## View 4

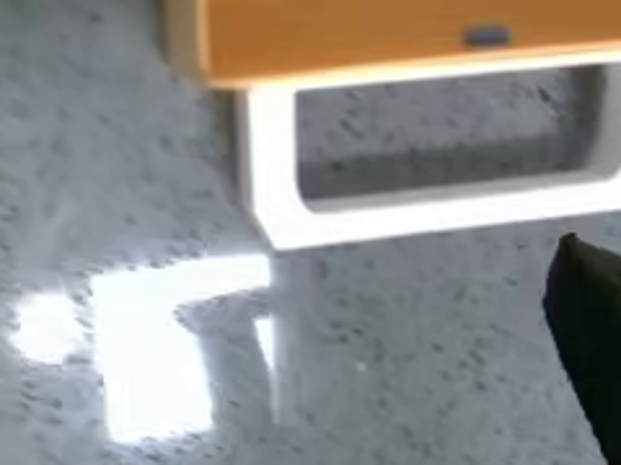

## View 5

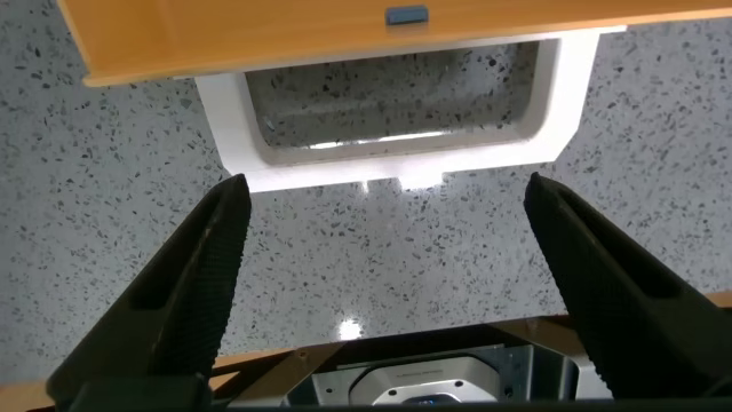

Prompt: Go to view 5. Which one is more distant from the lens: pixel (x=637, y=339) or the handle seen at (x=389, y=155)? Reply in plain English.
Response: As for pixel (x=637, y=339) and the handle seen at (x=389, y=155), the farther away is the handle seen at (x=389, y=155).

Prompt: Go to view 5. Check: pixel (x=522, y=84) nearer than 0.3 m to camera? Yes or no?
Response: Yes

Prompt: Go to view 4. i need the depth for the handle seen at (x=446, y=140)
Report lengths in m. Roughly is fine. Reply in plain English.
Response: The depth of the handle seen at (x=446, y=140) is 0.32 m.

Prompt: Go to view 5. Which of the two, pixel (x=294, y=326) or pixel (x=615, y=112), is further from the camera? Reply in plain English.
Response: Comparing pixel (x=294, y=326) with pixel (x=615, y=112), the object at greater depth is pixel (x=294, y=326).

